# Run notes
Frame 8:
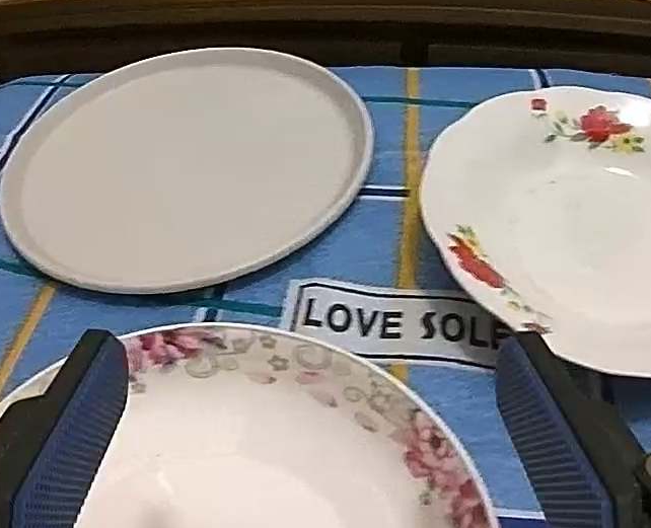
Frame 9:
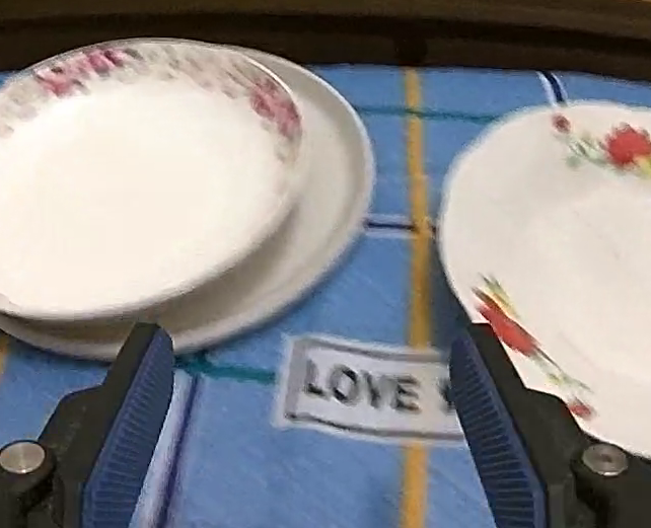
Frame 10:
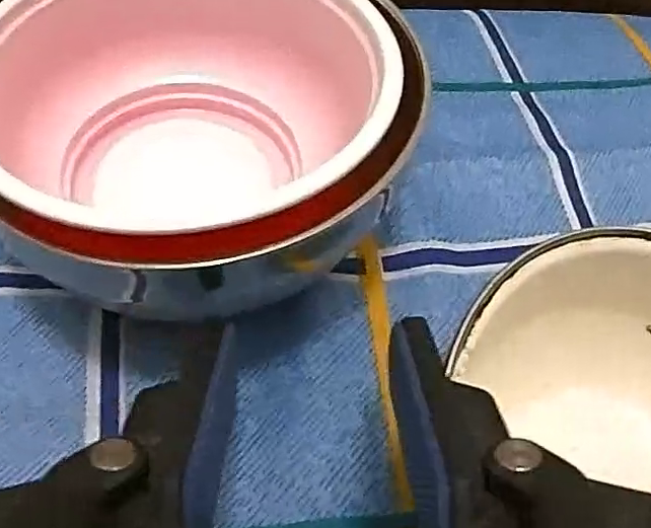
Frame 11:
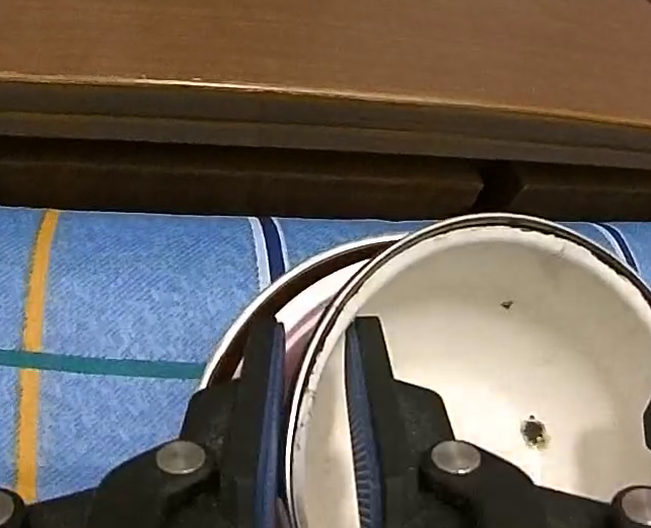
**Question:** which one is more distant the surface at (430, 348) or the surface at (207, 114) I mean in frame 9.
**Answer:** the surface at (207, 114)

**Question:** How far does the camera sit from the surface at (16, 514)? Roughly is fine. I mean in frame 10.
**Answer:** about 75 millimeters

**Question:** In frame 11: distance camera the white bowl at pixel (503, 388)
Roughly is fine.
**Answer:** about 160 millimeters

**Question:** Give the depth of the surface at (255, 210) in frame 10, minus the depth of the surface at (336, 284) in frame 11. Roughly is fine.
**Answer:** -28 millimeters

